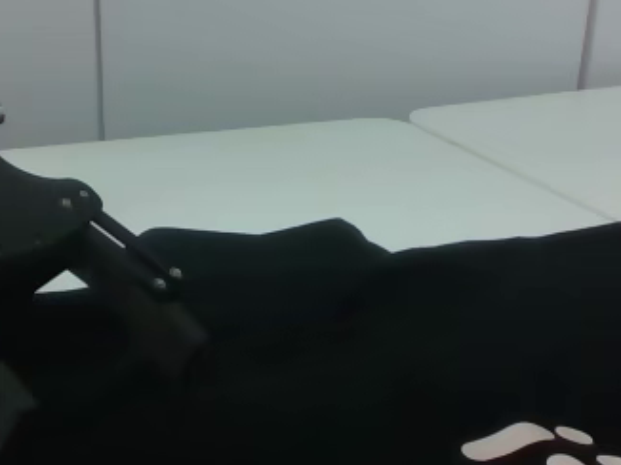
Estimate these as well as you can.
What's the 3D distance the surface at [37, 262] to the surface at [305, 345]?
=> 16.2 centimetres
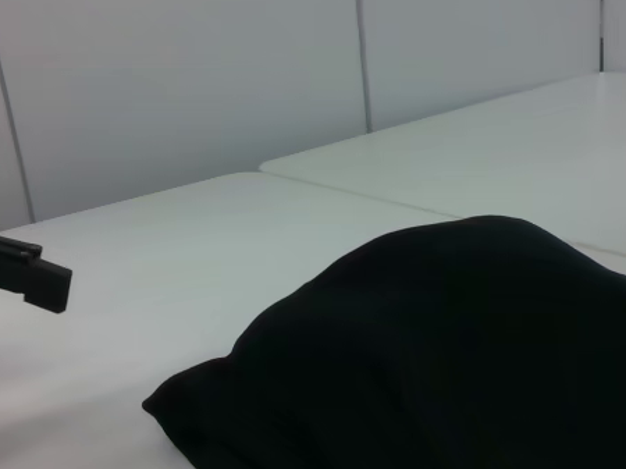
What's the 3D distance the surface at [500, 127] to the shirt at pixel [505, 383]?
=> 59.0 centimetres
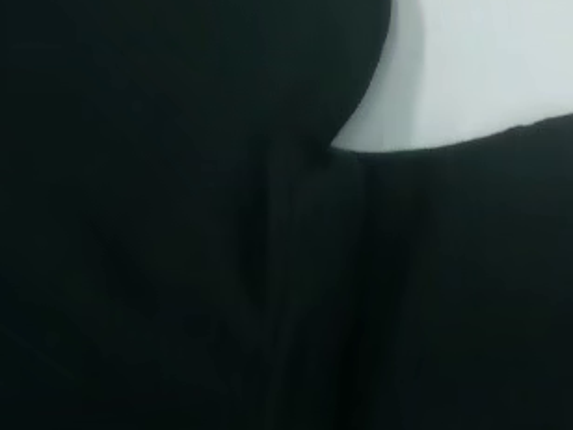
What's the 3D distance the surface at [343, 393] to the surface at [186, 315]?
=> 3.8 centimetres
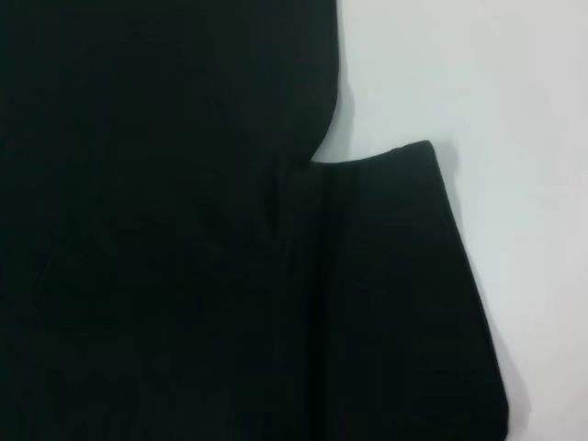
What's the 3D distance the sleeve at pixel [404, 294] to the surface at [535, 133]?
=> 8.3 centimetres
